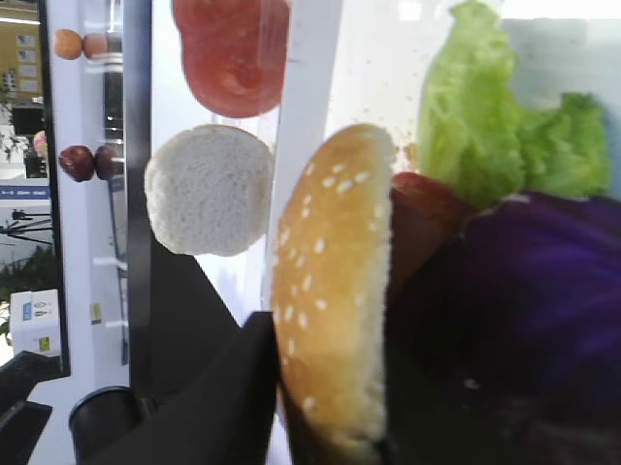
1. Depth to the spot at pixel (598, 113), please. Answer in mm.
Around 120 mm
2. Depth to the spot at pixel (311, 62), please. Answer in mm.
Around 245 mm
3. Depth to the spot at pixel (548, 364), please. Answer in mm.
Around 110 mm
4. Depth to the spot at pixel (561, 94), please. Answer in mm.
Around 129 mm
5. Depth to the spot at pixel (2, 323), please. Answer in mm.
Around 3319 mm
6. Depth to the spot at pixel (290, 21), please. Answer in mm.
Around 237 mm
